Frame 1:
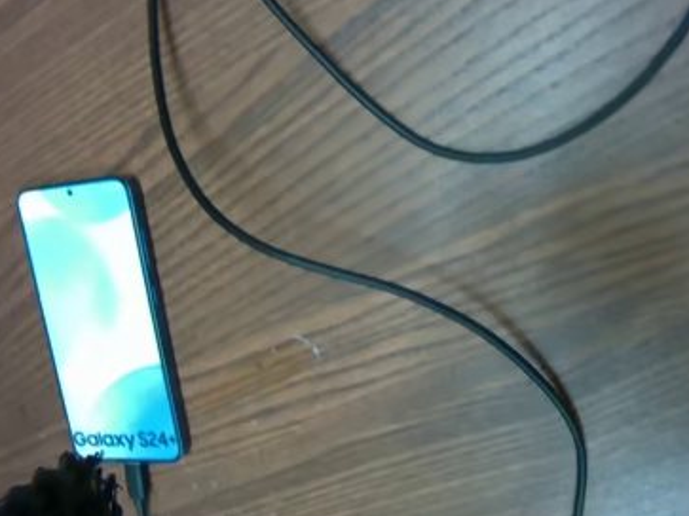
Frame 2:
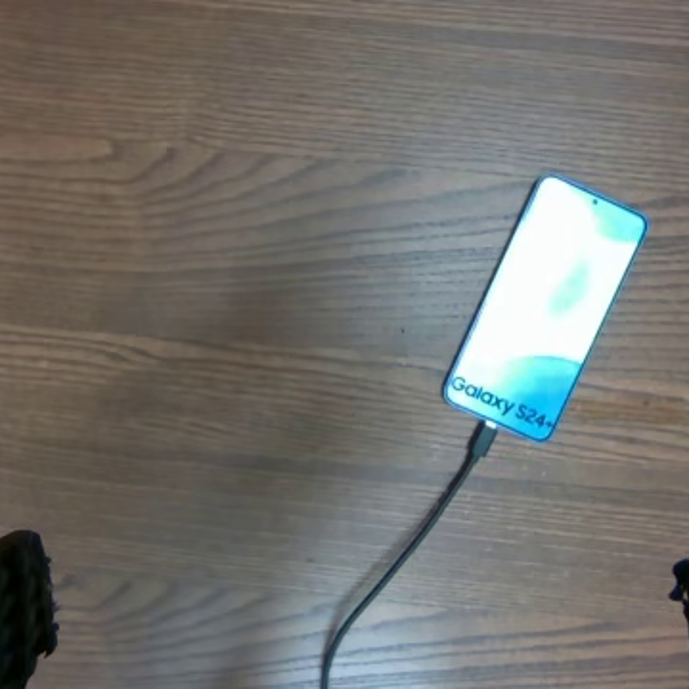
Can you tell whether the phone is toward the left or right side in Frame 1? left
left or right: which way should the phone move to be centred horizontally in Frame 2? left
